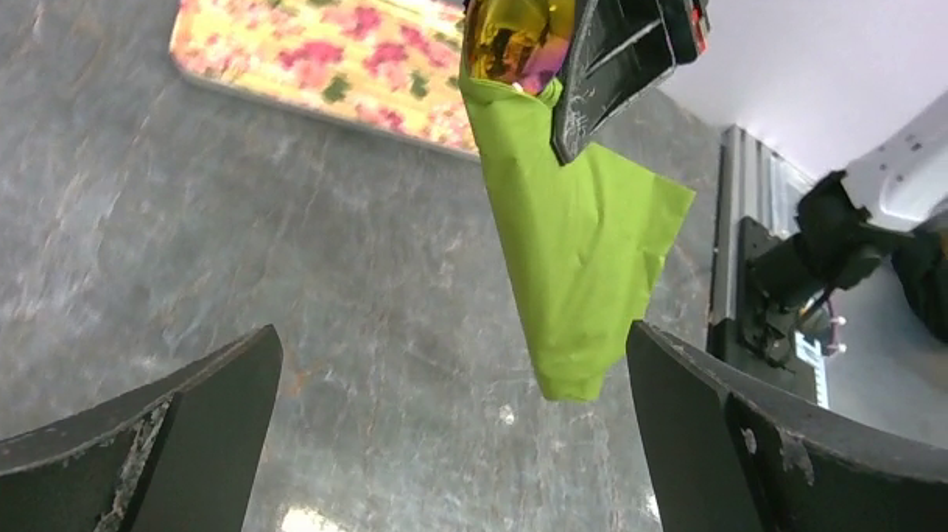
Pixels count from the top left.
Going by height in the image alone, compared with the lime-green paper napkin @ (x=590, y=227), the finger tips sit lower.
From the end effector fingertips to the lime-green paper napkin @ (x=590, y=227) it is 0.140 metres.
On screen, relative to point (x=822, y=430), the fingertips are higher.
